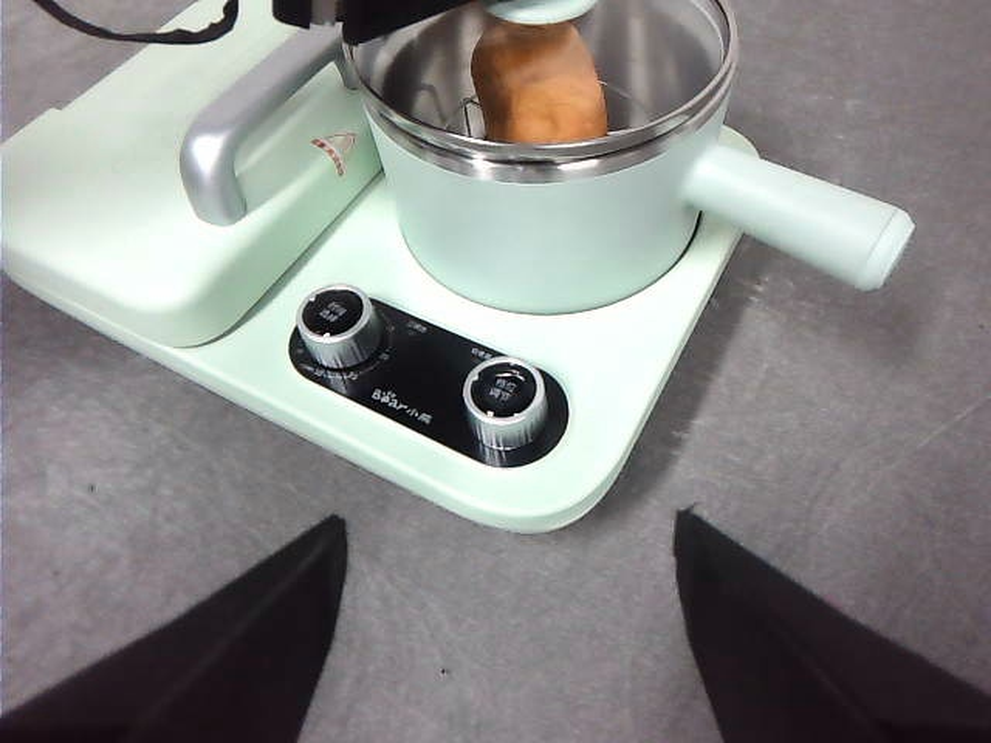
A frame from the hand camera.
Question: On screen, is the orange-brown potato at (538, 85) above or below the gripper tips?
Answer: above

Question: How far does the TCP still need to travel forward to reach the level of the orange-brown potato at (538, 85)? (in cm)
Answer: 21

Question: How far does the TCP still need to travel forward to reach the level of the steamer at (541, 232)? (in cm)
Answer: 18

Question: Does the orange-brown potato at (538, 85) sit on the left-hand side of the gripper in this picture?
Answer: no

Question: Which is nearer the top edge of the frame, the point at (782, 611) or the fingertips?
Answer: the fingertips

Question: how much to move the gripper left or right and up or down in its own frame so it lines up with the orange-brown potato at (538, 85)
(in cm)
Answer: right: 1 and up: 8

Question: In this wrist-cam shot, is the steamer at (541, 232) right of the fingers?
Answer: yes

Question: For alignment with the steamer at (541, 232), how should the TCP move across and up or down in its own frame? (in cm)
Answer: right: 1 and up: 2

